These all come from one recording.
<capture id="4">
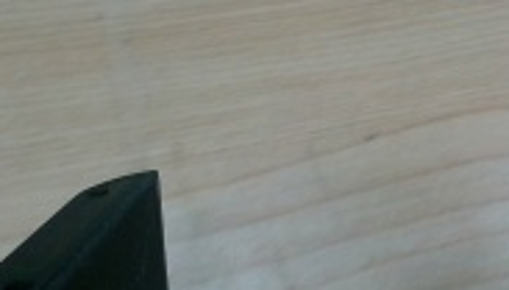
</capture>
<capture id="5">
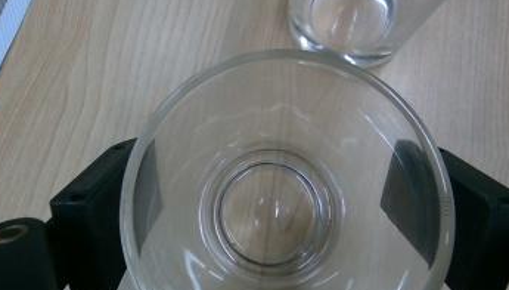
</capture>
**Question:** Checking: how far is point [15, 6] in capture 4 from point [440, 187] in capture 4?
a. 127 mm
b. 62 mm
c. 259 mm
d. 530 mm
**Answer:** a

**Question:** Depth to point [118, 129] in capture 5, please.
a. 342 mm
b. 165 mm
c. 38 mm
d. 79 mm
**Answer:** b

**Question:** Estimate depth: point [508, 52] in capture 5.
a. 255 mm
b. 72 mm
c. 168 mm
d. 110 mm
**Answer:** c

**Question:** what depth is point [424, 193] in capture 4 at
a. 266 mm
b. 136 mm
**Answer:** b

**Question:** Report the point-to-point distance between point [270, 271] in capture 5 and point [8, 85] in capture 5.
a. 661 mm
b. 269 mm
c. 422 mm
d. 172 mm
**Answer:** d

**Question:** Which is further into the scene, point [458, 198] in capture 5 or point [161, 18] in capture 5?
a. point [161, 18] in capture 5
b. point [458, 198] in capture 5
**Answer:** a

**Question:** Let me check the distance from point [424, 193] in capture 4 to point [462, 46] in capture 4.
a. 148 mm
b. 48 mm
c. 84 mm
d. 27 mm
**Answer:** b

